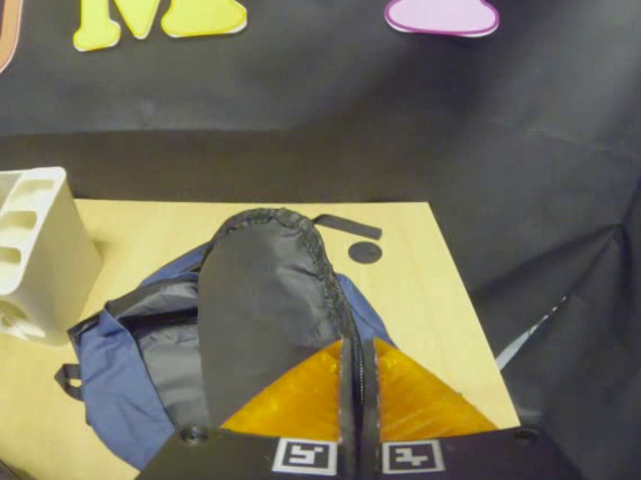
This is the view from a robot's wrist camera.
The surface at (560, 66) is how far from the camera?

42.4 centimetres

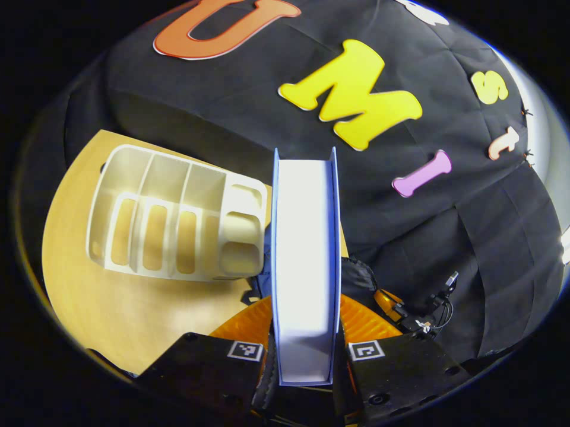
The surface at (199, 286) is how far from the camera?

39.2 centimetres

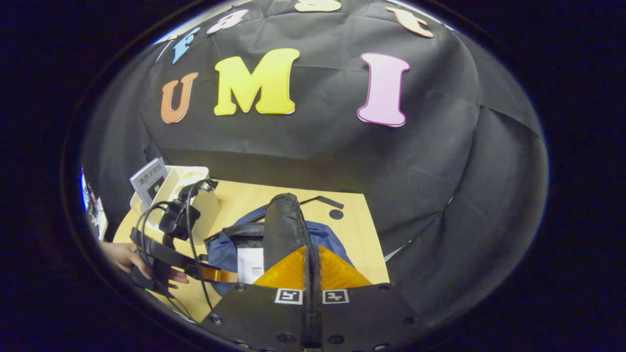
The surface at (331, 105) is how far from the camera?

45.5 centimetres

